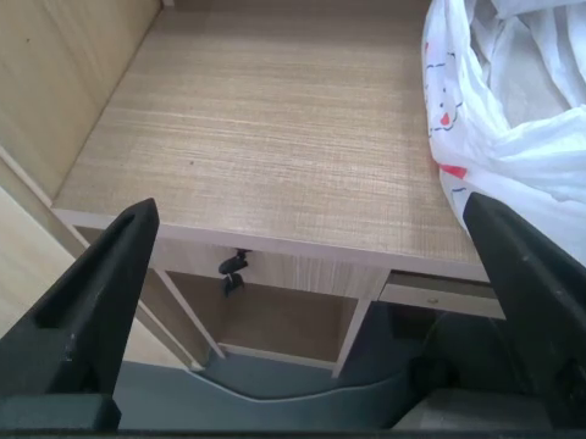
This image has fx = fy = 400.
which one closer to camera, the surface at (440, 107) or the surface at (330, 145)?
the surface at (440, 107)
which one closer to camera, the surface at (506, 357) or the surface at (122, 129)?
the surface at (122, 129)
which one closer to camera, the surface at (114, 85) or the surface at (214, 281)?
the surface at (114, 85)
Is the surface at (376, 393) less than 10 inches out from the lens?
no
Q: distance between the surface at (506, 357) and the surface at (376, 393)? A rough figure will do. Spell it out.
thirteen inches
